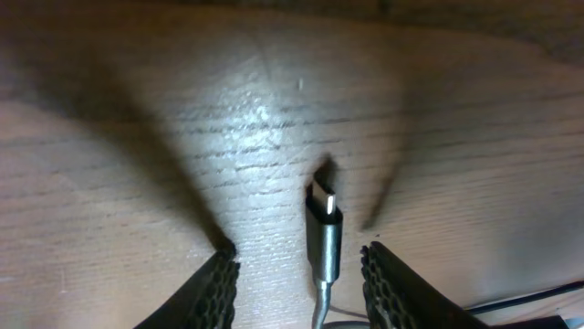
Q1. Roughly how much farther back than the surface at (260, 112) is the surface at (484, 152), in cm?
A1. 2.1 cm

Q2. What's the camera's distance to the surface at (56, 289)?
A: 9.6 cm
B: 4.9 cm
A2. A

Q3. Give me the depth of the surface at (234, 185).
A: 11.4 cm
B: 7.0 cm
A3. B

